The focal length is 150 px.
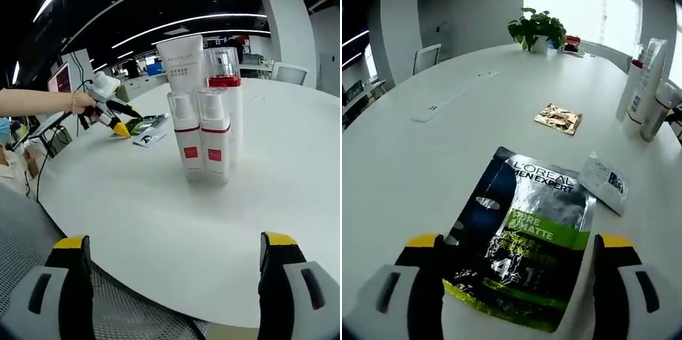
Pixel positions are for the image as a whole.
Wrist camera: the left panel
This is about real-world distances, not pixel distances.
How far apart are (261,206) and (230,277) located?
0.090 metres

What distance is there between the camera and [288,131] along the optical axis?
24.8cm

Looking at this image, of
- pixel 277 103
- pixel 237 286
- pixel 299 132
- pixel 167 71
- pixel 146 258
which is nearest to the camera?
pixel 237 286

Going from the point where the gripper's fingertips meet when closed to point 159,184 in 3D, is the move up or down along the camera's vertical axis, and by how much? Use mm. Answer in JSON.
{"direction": "up", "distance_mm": 34}

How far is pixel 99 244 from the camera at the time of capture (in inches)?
6.48

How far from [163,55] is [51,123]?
62.5 cm

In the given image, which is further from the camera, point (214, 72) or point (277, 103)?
point (277, 103)

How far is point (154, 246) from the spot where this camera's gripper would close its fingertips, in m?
0.050

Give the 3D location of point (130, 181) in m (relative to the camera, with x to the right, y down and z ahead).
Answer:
(-0.067, 0.020, 0.246)

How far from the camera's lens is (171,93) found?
14.6cm

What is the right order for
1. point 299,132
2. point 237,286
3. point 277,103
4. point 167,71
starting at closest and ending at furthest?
point 237,286 → point 167,71 → point 299,132 → point 277,103

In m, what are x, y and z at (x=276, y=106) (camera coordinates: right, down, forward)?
(0.336, -0.203, 0.356)

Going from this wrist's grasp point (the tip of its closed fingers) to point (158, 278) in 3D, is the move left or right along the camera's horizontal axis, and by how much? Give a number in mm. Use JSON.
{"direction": "left", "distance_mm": 28}

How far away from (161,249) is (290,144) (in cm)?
28.3

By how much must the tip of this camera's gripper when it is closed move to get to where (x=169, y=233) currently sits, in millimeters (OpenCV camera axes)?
(-16, 16, 32)

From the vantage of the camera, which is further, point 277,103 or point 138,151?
point 277,103

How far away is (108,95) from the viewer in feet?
1.132

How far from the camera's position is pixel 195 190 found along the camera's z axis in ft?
0.650

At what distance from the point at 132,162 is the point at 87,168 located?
0.132 meters

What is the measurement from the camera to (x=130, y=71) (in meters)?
3.758

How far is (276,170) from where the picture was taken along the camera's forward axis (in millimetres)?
184

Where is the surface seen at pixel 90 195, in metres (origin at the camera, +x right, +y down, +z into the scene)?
(-0.144, 0.045, 0.244)

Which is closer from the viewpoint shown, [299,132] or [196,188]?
[196,188]

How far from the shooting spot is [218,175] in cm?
18.0

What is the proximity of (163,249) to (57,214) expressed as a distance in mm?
231

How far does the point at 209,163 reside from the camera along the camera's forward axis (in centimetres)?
17.3

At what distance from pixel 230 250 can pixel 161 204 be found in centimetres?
10.5
